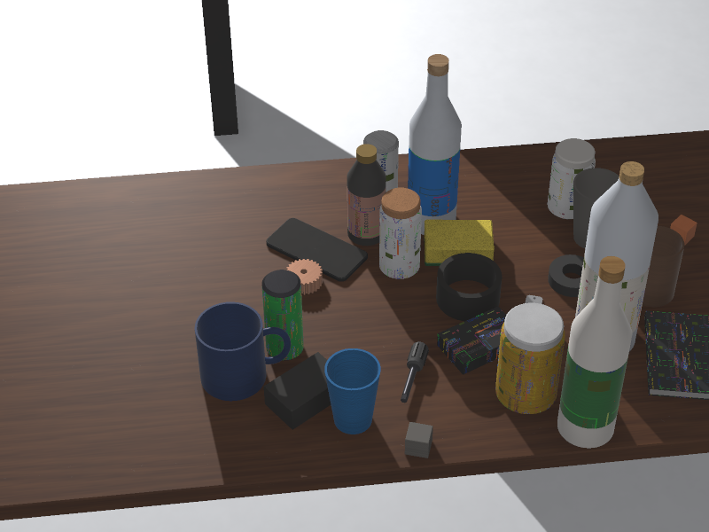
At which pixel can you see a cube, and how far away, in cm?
(418,440), 187.0 cm

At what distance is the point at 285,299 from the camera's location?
1923mm

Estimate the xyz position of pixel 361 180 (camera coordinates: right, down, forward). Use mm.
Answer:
(10, -125, 2098)

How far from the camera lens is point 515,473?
2.677m

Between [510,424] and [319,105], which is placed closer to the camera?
[510,424]

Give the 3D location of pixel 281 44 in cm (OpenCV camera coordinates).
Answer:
(-18.6, -56.4, 366.0)

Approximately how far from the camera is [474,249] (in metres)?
2.122

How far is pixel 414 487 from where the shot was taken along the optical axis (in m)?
2.656

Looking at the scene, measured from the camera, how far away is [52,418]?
193.9 centimetres

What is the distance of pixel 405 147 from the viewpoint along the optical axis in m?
3.363

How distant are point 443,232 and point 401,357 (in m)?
0.231

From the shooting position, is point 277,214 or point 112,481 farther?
point 277,214

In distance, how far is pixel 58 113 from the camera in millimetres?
3460

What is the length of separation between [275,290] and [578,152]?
539 mm

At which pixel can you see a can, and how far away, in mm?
(283, 311), 1939 mm

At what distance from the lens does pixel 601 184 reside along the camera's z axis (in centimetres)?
215.5

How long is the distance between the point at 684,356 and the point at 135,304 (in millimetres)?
788

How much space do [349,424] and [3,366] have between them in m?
0.500

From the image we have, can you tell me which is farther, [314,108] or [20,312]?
[314,108]
